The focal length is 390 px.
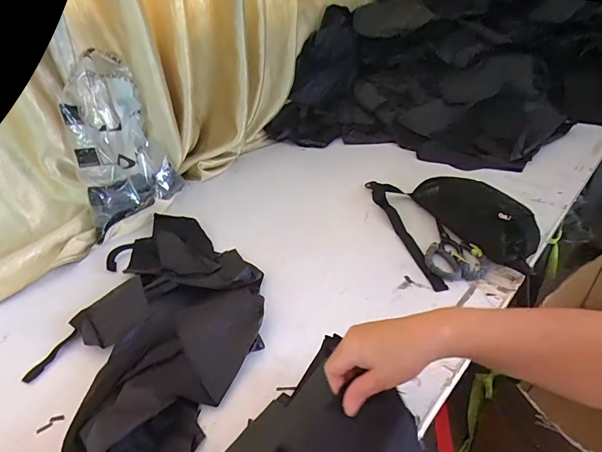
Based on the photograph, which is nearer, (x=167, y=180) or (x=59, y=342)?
(x=59, y=342)

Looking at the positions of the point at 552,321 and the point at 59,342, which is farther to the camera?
the point at 59,342

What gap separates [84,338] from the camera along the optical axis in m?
0.61

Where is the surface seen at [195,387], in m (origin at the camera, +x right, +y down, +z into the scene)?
(-0.141, 0.216, 0.516)

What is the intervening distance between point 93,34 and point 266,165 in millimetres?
536

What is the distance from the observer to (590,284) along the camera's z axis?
3.425 ft

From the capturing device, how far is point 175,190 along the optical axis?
993mm

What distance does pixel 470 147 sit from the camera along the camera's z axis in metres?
1.04

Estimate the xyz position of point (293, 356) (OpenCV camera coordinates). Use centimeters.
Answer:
(-1.1, 19.4, 57.3)

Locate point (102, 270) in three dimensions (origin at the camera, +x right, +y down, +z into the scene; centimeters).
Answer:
(-39.0, 8.7, 75.5)

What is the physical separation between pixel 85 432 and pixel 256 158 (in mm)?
853

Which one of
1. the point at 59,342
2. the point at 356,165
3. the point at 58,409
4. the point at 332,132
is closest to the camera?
the point at 58,409

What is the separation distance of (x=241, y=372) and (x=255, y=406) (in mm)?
59

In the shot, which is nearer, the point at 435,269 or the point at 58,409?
the point at 58,409

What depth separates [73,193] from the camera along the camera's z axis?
0.88m

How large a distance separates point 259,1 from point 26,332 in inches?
35.68

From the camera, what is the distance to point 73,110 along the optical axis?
770 millimetres

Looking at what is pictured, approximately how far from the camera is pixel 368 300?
26.34 inches

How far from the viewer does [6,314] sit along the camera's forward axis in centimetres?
69.7

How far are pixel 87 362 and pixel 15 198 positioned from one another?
46.5 centimetres

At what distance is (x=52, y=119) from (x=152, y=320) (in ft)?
1.51

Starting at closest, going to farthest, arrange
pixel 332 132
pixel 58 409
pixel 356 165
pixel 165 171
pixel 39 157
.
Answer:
pixel 58 409
pixel 39 157
pixel 165 171
pixel 356 165
pixel 332 132

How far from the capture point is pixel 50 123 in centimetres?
75.8
